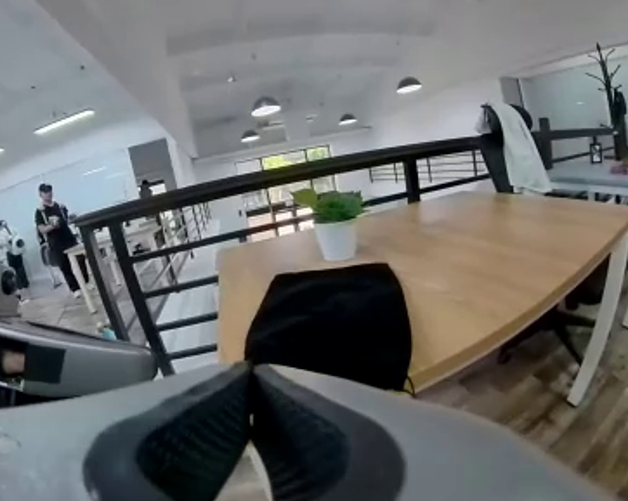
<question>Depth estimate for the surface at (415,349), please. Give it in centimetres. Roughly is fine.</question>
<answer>It's roughly 32 cm from the lens.</answer>
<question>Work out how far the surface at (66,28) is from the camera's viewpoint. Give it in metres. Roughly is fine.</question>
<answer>It's 0.76 m away.</answer>
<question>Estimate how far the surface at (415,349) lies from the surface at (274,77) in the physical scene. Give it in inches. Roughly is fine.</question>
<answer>Close to 242 in.</answer>
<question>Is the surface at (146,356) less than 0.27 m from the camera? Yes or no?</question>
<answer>yes</answer>
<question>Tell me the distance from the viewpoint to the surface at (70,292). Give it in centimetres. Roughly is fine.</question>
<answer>Depth: 284 cm.</answer>
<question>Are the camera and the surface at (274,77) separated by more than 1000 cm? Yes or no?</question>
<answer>no</answer>
